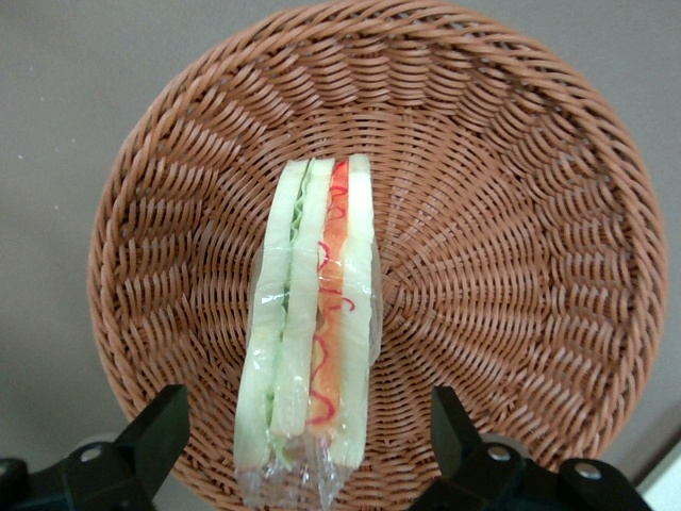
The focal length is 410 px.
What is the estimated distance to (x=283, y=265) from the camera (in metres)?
0.179

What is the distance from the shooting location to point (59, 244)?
0.872 ft

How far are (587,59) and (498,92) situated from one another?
8.3 cm

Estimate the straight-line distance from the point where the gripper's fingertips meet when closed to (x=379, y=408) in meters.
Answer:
0.115

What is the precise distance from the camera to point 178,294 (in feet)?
0.823

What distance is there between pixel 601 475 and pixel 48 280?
0.311m

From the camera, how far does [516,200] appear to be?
0.241m

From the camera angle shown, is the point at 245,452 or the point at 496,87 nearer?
the point at 245,452

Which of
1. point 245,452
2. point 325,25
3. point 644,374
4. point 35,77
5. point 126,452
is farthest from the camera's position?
point 35,77

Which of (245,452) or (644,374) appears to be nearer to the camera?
(245,452)

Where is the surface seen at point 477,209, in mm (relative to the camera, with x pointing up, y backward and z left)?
(30, -237, -77)

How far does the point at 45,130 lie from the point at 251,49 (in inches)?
6.20

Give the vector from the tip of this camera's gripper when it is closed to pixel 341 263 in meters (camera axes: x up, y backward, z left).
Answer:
(0.051, -0.015, -0.011)

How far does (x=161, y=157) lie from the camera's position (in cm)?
20.7

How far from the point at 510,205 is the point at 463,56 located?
8.9 cm

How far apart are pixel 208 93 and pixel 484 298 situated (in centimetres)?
18.8

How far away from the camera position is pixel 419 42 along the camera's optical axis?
19.0 centimetres

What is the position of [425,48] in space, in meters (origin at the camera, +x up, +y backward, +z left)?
(0.100, -0.194, -0.039)

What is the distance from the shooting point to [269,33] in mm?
188

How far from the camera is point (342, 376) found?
155mm

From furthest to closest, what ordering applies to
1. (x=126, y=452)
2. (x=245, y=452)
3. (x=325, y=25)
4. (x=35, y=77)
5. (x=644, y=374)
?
(x=35, y=77), (x=644, y=374), (x=325, y=25), (x=245, y=452), (x=126, y=452)

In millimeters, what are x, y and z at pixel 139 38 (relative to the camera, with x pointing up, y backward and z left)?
(131, -243, 120)

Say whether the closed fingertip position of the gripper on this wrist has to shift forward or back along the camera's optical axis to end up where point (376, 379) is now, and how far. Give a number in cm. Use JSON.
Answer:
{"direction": "forward", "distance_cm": 9.8}

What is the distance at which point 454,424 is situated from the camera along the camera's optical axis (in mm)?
120

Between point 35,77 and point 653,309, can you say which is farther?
point 35,77

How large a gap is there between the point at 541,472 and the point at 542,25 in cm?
23.9

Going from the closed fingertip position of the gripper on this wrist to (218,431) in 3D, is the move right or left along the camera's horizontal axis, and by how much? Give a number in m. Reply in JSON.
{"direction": "left", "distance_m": 0.064}
